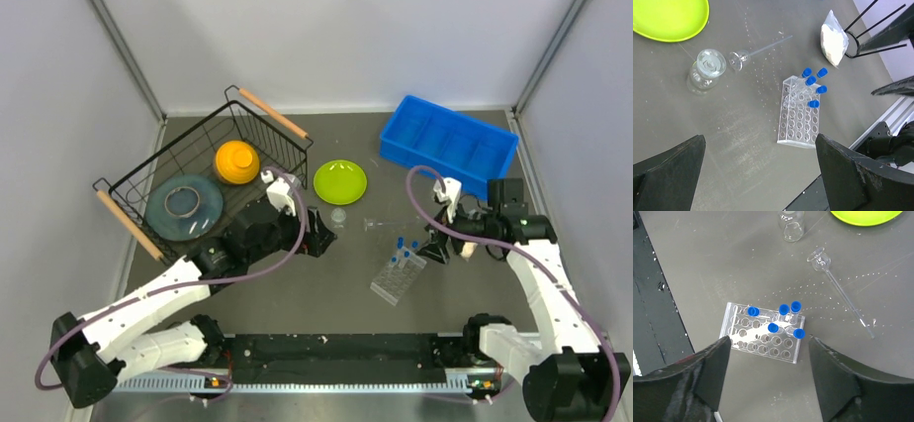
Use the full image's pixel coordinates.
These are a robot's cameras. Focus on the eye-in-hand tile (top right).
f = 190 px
Left or right: which way must the jaws travel to line up with the white-filled packet at pixel (832, 42)? Use a full sentence.
In the photo, the white-filled packet at pixel (832, 42) is found to the right of the gripper.
In gripper-forward terms, how far away is the white-filled packet at pixel (832, 42) from the tips? Use a full sentence.
Depth-wise, along the approach, the white-filled packet at pixel (832, 42) lies in front of the fingers by 34.0 centimetres.
